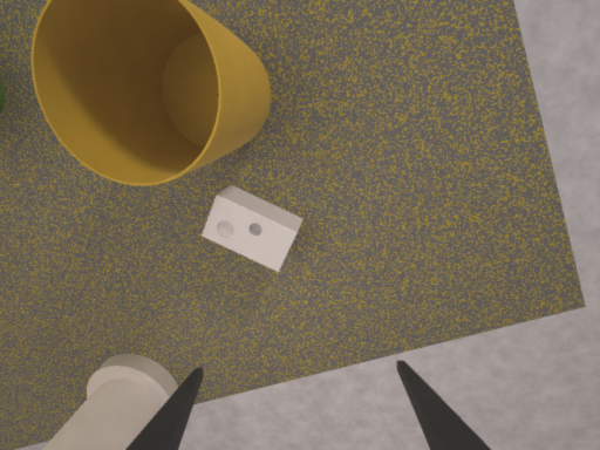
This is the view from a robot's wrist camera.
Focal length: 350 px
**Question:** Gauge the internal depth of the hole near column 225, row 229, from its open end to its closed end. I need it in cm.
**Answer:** 0.3

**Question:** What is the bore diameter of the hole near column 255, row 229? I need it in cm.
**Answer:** 1.0

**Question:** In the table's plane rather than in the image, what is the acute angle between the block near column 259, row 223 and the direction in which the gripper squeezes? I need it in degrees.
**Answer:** 26

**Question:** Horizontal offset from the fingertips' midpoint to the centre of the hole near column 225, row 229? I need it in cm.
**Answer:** 7.2

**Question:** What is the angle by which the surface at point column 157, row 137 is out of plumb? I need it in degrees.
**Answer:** 3

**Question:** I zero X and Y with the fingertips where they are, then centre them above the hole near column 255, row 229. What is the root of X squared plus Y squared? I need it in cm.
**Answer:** 5.0

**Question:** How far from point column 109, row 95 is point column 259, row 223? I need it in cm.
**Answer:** 11.8

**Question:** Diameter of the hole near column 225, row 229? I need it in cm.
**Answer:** 1.3

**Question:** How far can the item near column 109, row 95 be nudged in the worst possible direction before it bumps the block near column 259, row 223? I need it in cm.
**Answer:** 2.6

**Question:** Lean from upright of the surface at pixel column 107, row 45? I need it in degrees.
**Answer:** 1

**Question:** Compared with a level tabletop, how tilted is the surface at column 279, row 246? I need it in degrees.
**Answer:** 0

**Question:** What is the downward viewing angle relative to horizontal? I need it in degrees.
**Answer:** 69

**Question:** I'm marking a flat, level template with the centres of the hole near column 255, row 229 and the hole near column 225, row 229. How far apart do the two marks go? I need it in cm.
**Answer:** 2.2

